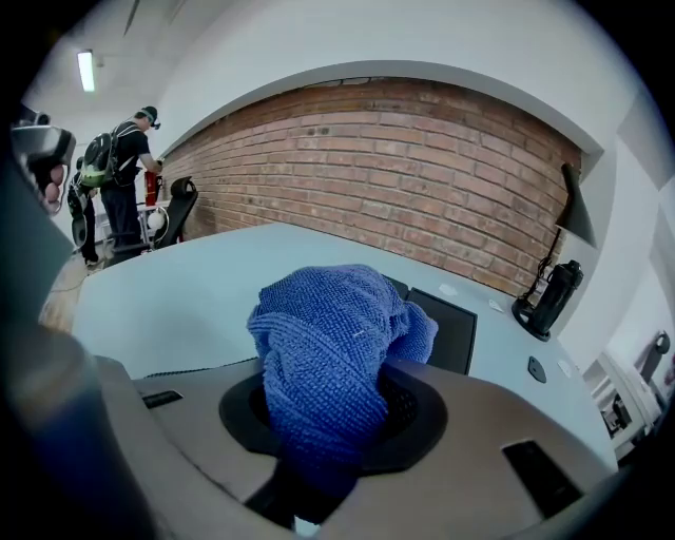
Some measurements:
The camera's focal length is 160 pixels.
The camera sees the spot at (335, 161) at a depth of 586 mm.
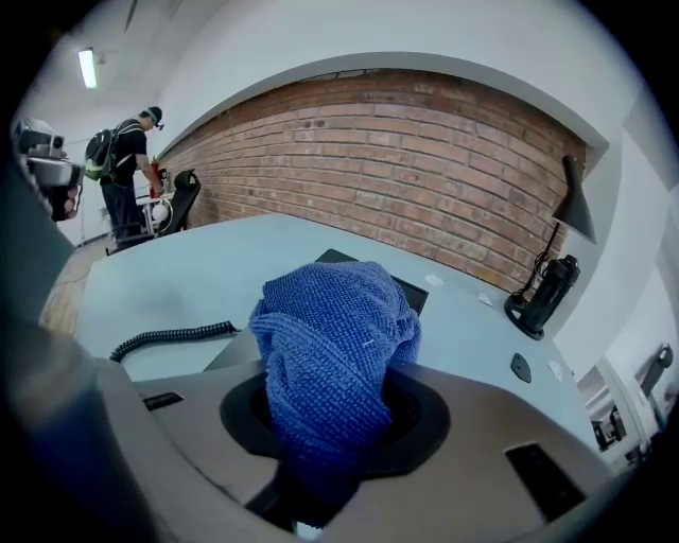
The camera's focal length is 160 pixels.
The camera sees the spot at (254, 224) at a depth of 584 mm.
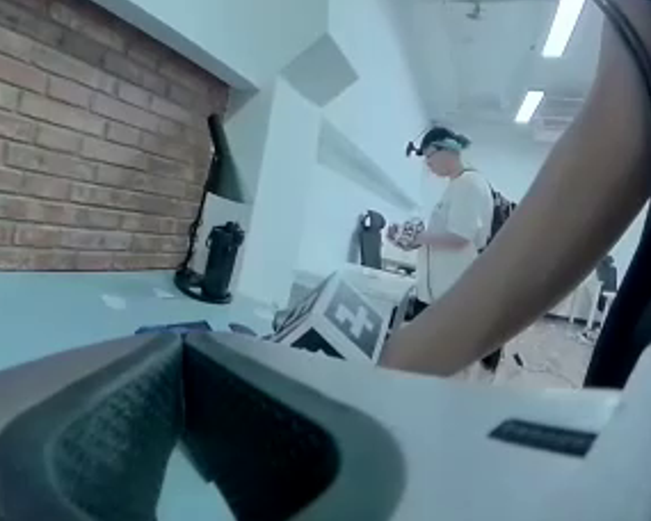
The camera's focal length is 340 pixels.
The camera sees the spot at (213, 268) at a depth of 902 mm.
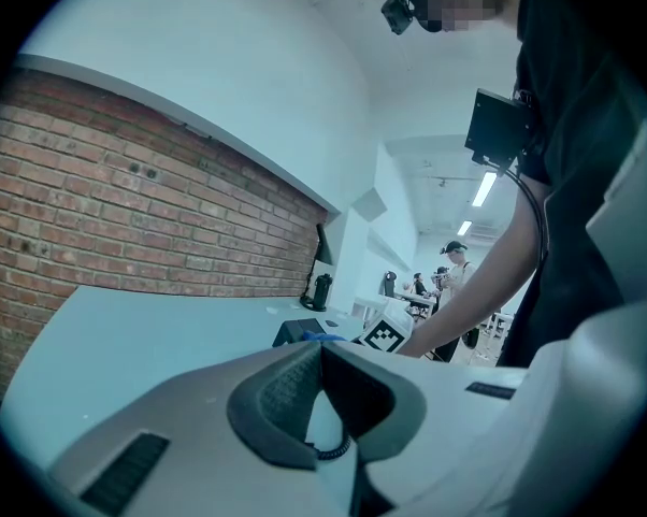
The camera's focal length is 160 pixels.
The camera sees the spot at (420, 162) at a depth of 2293 mm.
